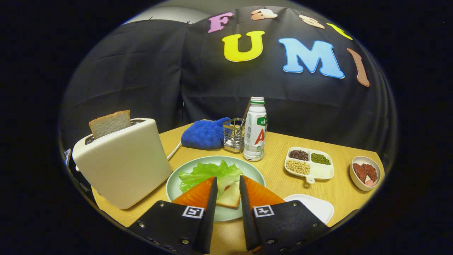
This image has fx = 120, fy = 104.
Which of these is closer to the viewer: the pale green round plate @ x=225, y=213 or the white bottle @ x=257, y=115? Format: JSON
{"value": "pale green round plate"}

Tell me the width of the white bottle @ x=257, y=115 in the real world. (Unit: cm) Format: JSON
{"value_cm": 6.0}

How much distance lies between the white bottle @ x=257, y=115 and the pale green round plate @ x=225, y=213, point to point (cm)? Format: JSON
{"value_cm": 26.7}

